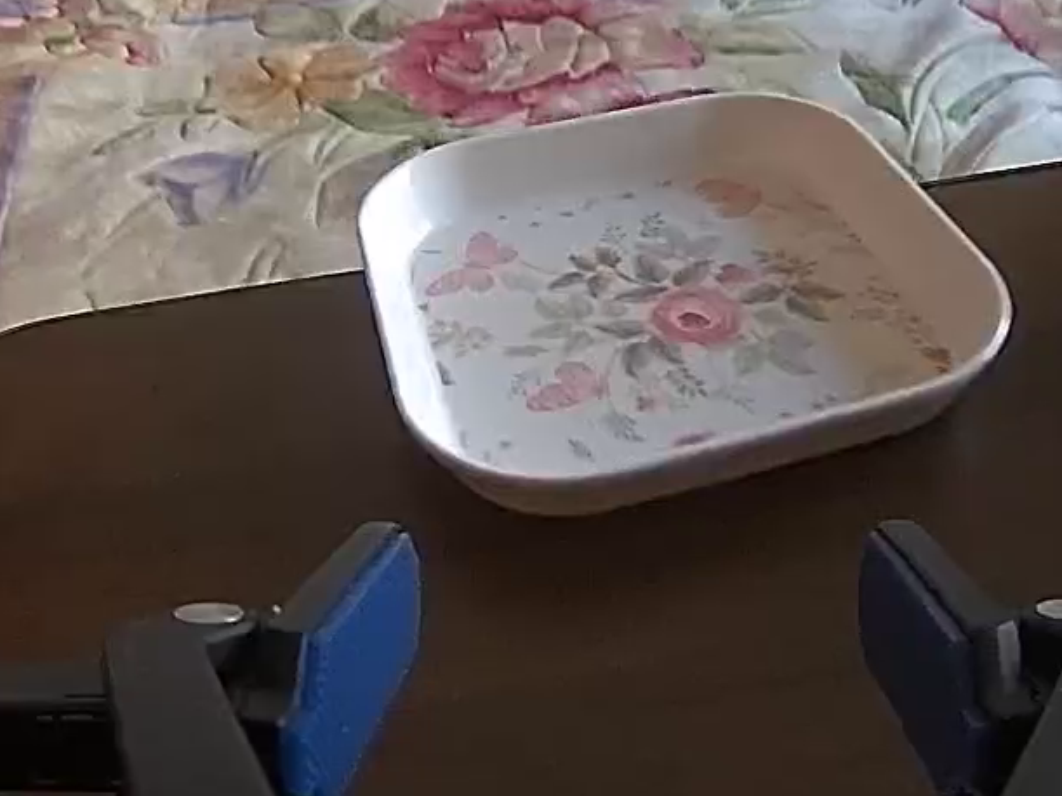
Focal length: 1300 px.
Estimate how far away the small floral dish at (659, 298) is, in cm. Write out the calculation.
True size: about 14.7 cm
Edges: (387, 358), (955, 225)
Size in pixels = sqrt((955 - 387)^2 + (358 - 225)^2) = 583 px
Depth = focal length * true size / size in pixels = 1300 * 14.7 / 583 = 32.8 cm
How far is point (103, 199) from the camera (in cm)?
86.3
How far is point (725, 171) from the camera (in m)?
0.38
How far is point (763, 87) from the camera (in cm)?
101.6
